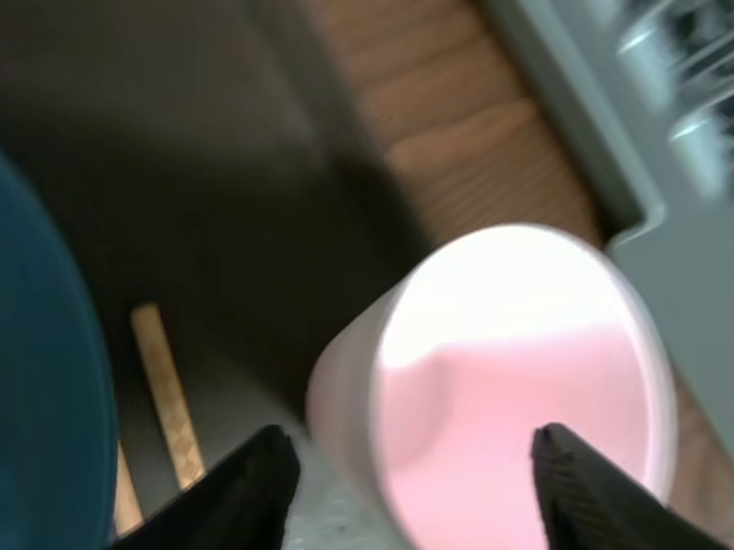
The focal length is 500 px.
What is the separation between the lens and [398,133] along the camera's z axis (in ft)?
0.67

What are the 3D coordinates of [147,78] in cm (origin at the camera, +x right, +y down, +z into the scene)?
(-7.2, -6.5, 17.0)

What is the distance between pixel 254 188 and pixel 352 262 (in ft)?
0.14

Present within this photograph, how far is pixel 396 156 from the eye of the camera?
20.1 cm

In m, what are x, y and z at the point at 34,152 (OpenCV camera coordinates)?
(-0.098, -0.036, 0.154)

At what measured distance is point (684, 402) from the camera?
232 millimetres

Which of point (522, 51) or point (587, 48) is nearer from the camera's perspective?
point (587, 48)

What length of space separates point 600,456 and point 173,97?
0.17m

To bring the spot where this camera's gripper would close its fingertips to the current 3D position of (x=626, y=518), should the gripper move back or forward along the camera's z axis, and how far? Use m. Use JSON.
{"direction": "back", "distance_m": 0.038}

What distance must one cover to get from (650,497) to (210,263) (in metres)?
0.14

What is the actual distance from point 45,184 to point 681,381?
27.5cm

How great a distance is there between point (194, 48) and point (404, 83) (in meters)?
0.08

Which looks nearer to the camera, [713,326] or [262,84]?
[262,84]

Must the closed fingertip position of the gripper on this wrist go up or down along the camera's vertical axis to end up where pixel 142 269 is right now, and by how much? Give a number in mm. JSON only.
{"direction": "up", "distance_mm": 36}

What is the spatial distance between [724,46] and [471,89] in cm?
9.8

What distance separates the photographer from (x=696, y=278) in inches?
7.94

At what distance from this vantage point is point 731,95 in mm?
166

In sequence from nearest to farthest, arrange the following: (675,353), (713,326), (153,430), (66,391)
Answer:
(66,391) < (153,430) < (713,326) < (675,353)

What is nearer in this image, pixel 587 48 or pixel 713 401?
pixel 587 48

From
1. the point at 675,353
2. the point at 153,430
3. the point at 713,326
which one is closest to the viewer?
the point at 153,430

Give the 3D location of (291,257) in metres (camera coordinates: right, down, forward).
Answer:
(-0.026, -0.006, 0.175)

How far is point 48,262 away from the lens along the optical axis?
0.353ft

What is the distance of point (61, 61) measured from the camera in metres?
0.16

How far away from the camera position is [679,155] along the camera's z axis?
184 millimetres

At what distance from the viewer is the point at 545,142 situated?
23.2cm

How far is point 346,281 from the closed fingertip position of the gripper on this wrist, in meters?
0.09

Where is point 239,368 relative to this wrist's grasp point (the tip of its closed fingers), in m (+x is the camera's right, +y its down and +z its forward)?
(-0.047, -0.004, 0.066)
